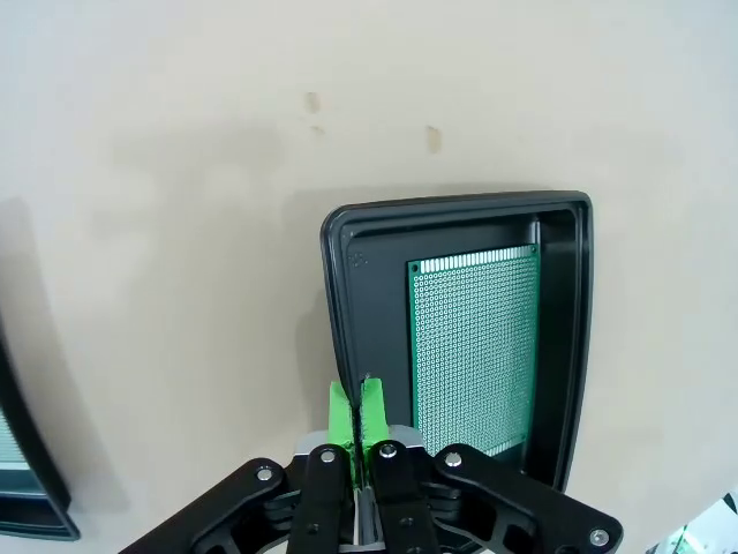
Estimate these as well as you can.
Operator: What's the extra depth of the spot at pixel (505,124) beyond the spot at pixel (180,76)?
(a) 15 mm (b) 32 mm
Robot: (b)
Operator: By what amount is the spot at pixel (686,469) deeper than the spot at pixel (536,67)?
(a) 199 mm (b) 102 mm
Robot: (b)
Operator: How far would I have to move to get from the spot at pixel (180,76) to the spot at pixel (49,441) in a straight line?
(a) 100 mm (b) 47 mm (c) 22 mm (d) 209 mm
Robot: (d)
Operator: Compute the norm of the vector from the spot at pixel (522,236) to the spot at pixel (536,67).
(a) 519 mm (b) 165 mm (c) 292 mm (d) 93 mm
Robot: (d)
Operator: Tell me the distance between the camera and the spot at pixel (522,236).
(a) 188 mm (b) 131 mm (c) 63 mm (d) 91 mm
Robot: (a)
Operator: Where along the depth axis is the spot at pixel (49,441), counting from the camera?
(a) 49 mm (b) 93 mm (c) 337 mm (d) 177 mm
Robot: (d)
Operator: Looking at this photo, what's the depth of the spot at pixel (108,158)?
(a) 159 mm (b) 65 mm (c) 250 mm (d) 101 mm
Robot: (a)
